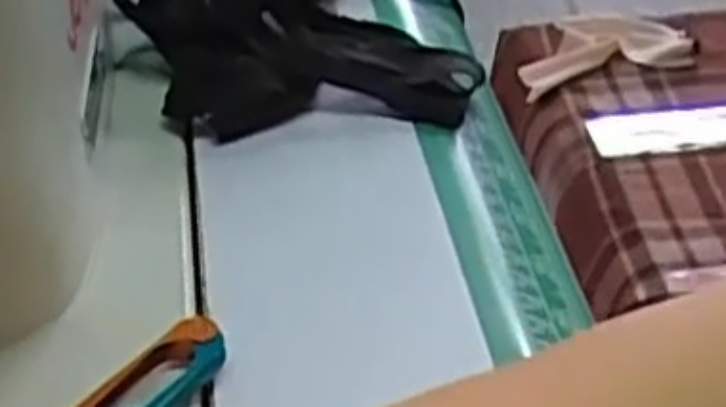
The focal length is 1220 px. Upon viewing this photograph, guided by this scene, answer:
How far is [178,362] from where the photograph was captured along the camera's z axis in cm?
33.2

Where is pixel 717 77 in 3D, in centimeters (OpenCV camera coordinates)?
(27.5, -9.8, 94.7)

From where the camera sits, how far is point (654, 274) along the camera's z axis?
773 mm

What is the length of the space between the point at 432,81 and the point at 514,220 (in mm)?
66

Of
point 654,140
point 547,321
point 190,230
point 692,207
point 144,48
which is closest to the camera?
point 547,321

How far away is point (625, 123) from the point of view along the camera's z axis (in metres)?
0.91

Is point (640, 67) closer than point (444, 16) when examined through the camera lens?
No

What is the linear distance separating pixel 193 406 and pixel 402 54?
0.17m

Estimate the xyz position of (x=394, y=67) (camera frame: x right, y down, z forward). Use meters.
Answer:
(0.011, -0.048, 0.429)

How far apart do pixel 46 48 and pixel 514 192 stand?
0.519 feet

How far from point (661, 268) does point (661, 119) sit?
17.6 cm

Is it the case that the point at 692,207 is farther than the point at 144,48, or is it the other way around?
the point at 692,207

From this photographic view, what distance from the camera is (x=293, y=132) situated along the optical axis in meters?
0.42

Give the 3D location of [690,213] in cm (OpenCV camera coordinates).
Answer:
(21.8, 0.6, 81.4)

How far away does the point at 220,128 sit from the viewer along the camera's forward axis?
0.42 m

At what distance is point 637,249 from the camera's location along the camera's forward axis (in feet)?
2.60

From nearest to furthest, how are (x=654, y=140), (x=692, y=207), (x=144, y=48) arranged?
(x=144, y=48), (x=692, y=207), (x=654, y=140)

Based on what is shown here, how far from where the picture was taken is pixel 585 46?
3.095ft

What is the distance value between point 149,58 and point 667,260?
1.402 ft

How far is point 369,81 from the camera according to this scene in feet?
1.39

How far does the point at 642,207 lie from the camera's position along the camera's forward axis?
2.681 ft

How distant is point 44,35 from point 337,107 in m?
0.11

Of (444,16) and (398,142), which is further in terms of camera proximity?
(444,16)
